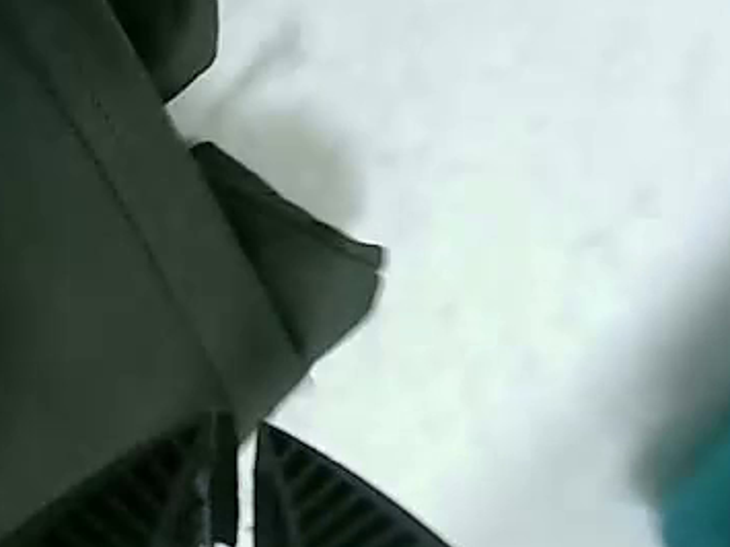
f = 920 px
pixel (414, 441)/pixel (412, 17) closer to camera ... Pixel (412, 17)
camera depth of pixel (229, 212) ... 8.1in
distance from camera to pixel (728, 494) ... 9.0in
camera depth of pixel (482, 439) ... 9.5in
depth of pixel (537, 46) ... 8.3in
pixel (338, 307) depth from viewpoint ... 8.4in
